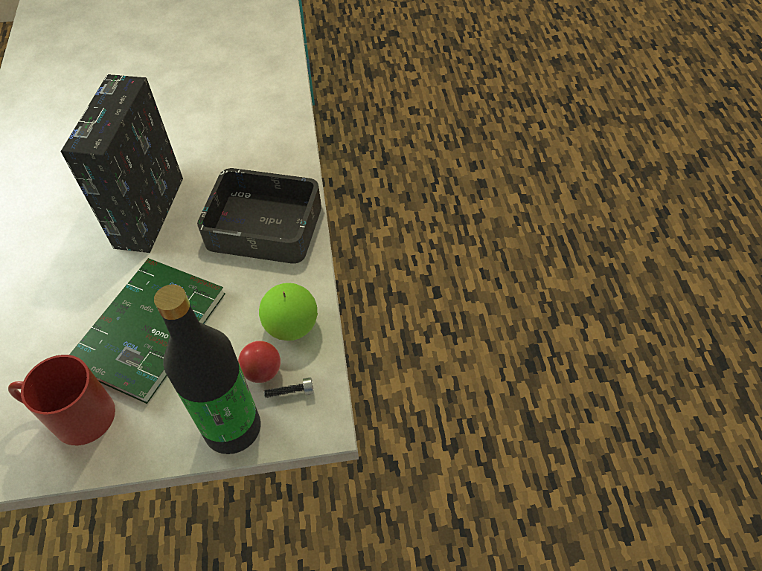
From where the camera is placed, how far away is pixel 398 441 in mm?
1888

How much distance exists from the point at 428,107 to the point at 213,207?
1750mm

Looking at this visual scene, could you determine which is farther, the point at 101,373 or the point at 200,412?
the point at 101,373

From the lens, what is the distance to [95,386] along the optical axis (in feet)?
2.84

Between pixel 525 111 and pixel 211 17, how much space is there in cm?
151.8

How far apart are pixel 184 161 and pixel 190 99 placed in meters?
0.17

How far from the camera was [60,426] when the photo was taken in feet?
2.79

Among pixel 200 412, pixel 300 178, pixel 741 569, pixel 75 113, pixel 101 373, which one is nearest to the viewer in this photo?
pixel 200 412

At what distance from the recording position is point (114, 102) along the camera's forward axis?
973mm

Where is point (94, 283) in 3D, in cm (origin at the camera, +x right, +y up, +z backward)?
(-43.5, 0.3, -105.0)

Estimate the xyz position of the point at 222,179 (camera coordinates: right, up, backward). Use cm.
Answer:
(-25.4, 16.9, -110.2)

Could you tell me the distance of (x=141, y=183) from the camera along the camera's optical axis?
1.02m

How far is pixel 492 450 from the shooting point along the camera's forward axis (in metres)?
1.87

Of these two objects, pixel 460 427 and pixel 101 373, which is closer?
pixel 101 373

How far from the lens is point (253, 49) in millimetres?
1378

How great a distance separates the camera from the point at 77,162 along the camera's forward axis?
36.65 inches

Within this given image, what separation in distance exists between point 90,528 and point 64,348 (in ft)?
3.26
